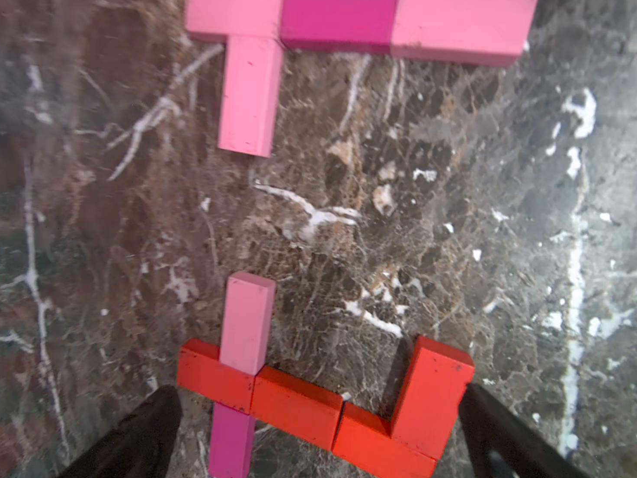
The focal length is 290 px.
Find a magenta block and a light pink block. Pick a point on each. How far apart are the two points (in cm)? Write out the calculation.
Magenta block: at (230, 447), depth ≈ 21.4 cm
Light pink block: at (247, 326), depth ≈ 19.4 cm
Difference in the image plane ≈ 9.1 cm
Depth difference = 21.4 - 19.4 = 2.0 cm
Straight-line distance = √(difference in the image plane² + depth difference²) = √(9.1² + 2.0²) = 9.3 cm
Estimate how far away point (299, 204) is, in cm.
18.7
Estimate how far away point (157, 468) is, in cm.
8.4
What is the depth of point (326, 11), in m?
0.15
